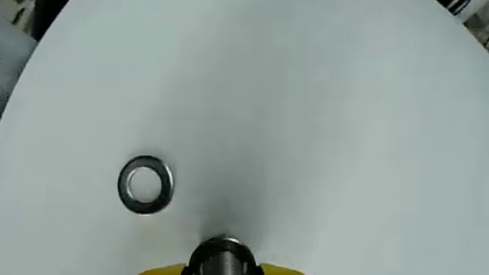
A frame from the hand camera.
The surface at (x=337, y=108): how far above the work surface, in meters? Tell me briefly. It's 0.000 meters up.
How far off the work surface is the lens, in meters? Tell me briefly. It's 0.147 meters up.
